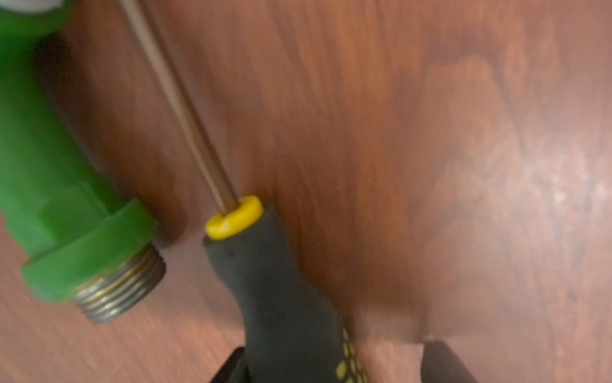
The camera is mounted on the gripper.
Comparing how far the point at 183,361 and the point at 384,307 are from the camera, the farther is the point at 183,361.
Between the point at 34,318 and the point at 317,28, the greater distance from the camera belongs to the point at 34,318.
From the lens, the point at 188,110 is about 80 mm away.
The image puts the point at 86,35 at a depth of 79 mm.
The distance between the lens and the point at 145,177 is 94 mm.
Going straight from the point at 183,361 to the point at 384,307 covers 77 mm.
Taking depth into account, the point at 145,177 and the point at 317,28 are 60 mm apart.
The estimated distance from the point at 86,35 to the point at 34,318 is 103 mm.
